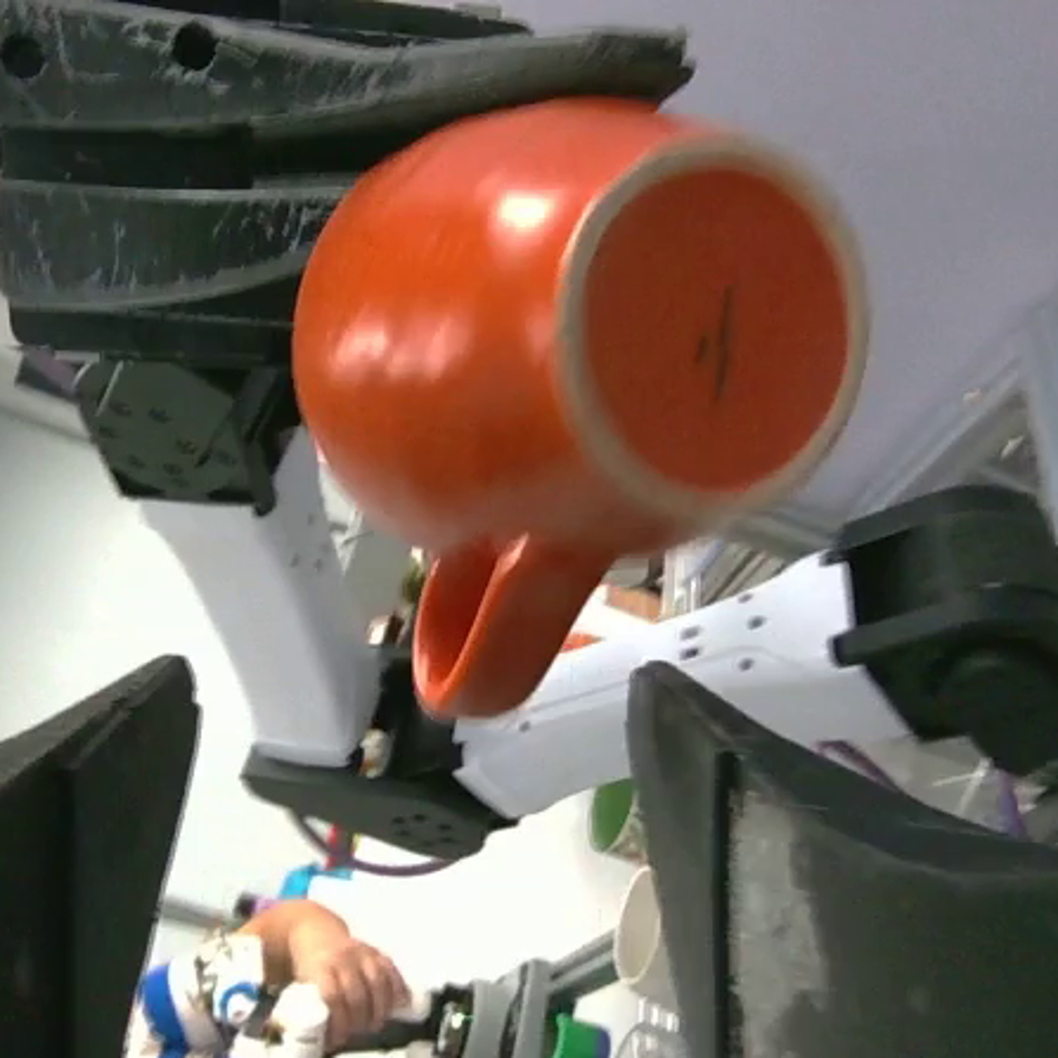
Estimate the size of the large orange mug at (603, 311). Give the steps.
Physical size: about 6.4 cm
Endpoints: (361, 502), (793, 163)
Size in the image = sqrt((793 - 361)^2 + (502 - 163)^2) = 549 px
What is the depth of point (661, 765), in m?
0.12
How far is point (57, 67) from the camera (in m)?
0.16
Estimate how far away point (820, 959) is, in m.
0.07
